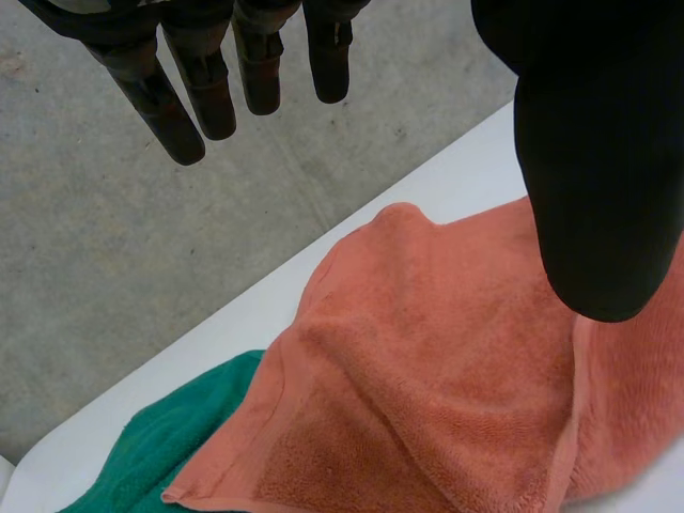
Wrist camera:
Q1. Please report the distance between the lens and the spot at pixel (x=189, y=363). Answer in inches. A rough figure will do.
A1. 22 inches

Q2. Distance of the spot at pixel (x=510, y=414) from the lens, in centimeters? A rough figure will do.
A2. 24 centimeters

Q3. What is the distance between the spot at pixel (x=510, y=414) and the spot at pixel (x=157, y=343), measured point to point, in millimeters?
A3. 546 millimeters

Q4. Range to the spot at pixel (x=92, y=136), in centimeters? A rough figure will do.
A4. 54 centimeters

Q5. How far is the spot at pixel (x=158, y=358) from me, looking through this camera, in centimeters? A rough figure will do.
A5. 62 centimeters

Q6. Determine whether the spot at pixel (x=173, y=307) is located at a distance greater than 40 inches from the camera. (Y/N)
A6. N

